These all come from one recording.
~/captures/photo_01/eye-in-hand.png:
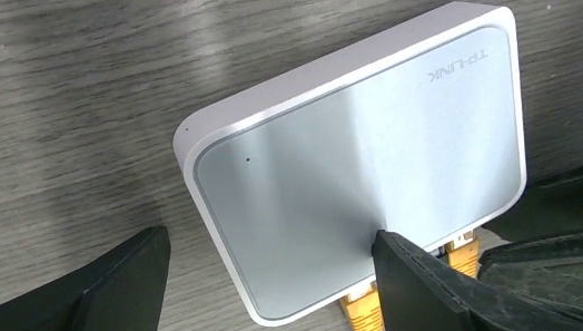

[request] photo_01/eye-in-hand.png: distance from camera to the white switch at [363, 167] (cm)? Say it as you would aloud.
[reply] fourteen centimetres
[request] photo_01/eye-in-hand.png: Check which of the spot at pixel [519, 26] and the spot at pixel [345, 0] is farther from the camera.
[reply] the spot at pixel [519, 26]
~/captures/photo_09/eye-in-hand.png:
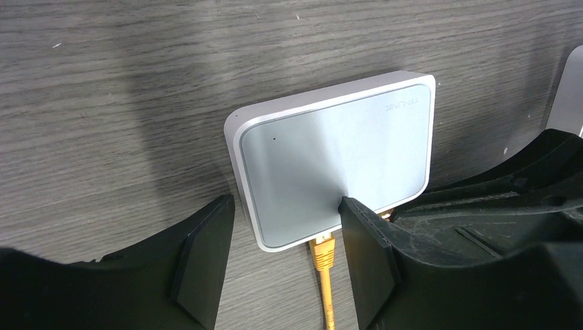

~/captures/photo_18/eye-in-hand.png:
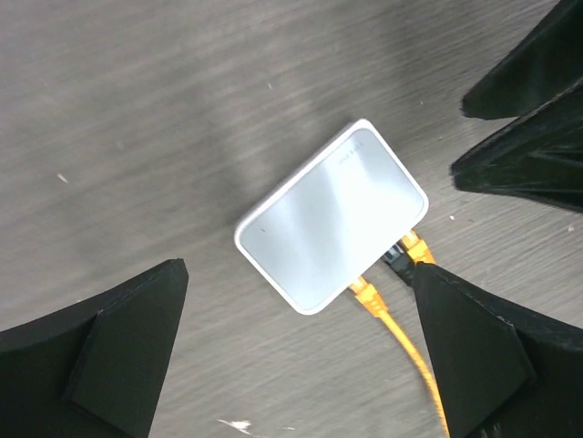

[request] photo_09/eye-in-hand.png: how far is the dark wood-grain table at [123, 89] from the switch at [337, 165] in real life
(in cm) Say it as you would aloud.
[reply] ten centimetres
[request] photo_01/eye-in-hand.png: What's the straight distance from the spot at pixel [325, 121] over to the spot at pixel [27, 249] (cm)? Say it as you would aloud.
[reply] nine centimetres
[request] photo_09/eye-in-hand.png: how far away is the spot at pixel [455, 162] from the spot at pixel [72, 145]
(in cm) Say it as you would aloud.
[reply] twenty-two centimetres
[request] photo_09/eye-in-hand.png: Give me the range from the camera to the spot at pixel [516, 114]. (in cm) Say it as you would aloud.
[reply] twenty-one centimetres
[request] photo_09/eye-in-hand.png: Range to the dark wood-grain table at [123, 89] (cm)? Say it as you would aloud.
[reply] twelve centimetres
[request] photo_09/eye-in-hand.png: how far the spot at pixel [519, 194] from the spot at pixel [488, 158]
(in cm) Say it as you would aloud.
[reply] seven centimetres
